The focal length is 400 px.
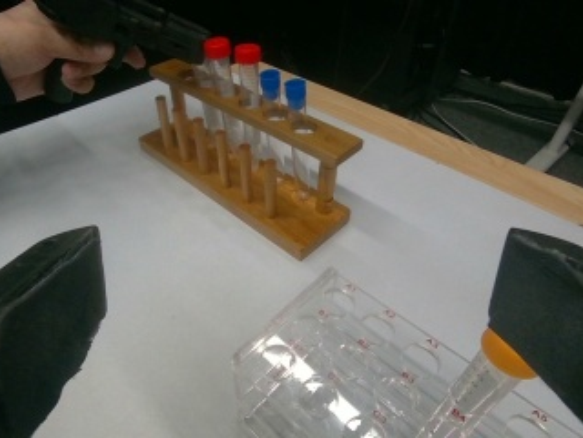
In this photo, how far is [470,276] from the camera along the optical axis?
0.325m

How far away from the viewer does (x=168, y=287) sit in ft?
0.984

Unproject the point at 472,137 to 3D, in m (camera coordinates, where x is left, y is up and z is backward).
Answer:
(-0.744, 0.335, -1.705)

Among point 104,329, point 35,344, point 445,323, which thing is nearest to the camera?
point 35,344

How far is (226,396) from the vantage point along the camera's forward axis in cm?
24.1

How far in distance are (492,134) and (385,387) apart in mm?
1797

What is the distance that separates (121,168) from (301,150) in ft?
0.703

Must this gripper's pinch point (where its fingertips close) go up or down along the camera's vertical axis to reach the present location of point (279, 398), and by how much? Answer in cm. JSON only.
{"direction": "down", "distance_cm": 7.3}

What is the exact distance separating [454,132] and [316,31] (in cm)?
71.3

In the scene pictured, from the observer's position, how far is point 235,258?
0.326 m

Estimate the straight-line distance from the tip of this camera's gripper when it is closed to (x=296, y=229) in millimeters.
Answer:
221

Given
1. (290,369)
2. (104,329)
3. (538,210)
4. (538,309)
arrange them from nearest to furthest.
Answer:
(538,309), (290,369), (104,329), (538,210)

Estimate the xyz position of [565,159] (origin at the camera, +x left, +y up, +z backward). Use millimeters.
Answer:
(-1046, 227, -1610)

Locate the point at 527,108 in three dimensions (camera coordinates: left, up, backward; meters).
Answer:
(-1.057, 0.497, -1.876)

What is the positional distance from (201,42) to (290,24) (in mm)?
1445

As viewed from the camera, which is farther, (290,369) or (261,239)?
(261,239)

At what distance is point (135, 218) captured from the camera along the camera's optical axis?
355 millimetres

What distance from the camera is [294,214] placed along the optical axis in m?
0.347

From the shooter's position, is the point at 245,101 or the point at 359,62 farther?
the point at 359,62

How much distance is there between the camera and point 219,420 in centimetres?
23.1

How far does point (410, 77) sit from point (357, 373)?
5.535ft

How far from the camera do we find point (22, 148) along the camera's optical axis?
1.409 feet

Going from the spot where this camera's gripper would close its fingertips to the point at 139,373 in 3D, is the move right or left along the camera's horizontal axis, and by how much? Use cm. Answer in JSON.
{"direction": "left", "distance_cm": 9.7}

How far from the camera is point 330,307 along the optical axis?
8.30 inches

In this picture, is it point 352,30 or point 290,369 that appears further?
point 352,30

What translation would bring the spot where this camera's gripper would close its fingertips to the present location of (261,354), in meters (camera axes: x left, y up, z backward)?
(0.013, -0.058, -0.075)

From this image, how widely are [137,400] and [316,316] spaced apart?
0.127m
